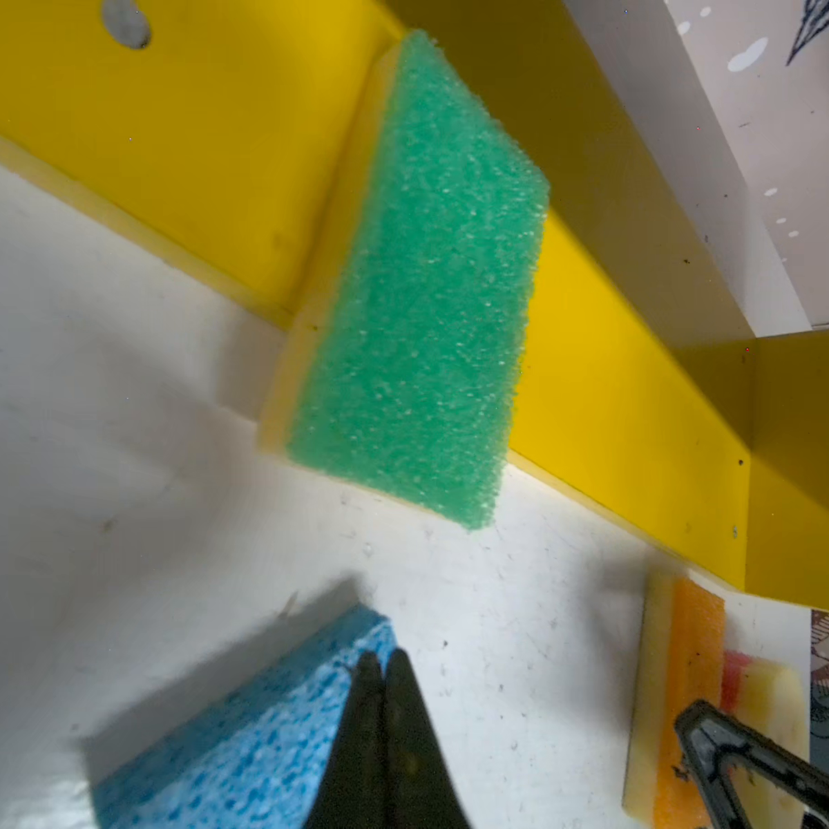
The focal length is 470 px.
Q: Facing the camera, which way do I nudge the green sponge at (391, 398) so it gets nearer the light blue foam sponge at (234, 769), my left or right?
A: right
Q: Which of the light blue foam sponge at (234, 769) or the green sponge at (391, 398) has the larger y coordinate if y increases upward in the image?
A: the green sponge
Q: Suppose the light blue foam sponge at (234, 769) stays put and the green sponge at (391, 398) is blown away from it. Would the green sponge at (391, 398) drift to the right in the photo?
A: yes
